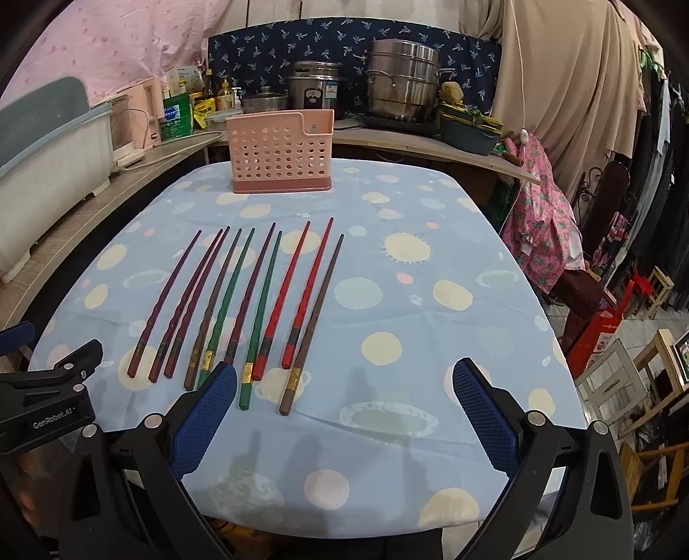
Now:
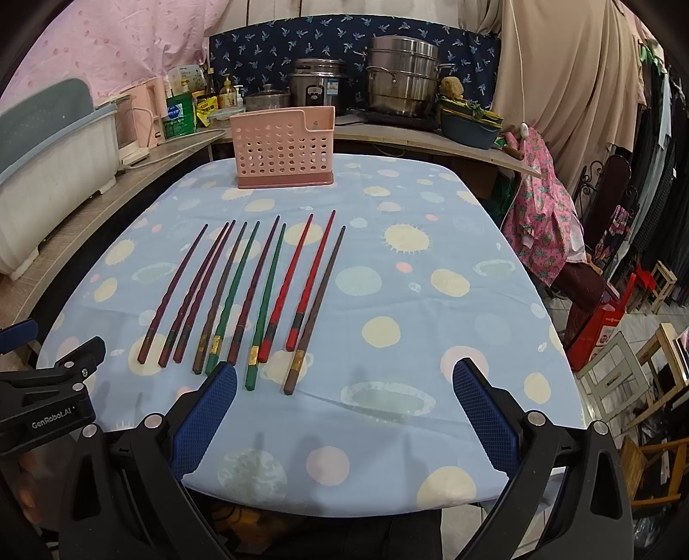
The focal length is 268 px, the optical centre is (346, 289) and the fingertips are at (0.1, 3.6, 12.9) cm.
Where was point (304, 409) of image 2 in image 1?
[301, 430]
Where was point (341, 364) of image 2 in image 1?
[339, 382]
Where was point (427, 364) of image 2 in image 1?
[430, 381]
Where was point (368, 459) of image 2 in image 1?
[368, 481]
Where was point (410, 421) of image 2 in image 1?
[412, 442]
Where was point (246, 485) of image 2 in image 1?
[241, 507]
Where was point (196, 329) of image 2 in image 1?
[187, 343]
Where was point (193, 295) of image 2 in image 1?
[185, 305]
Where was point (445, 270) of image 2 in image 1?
[447, 281]
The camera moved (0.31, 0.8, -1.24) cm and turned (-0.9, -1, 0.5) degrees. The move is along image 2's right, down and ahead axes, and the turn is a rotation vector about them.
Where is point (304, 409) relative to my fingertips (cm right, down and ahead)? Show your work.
In image 1: (301, 430)
Lens distortion: too large to triangulate
Estimated depth ≈ 18.7 cm
Right of the camera ≈ -3.2 cm
Down from the camera ≈ 9.1 cm
Offset = (right, down, depth) - fingertips = (-3.2, 9.1, 18.7) - (0.1, 3.6, 12.9) = (-3.3, 5.5, 5.8) cm
Between the fingers? no
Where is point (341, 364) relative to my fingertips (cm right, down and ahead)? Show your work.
In image 1: (339, 382)
Lens distortion: too large to triangulate
Estimated depth ≈ 21.7 cm
Right of the camera ≈ -0.4 cm
Down from the camera ≈ 6.3 cm
Offset = (right, down, depth) - fingertips = (-0.4, 6.3, 21.7) - (0.1, 3.6, 12.9) = (-0.5, 2.7, 8.8) cm
Between the fingers? no
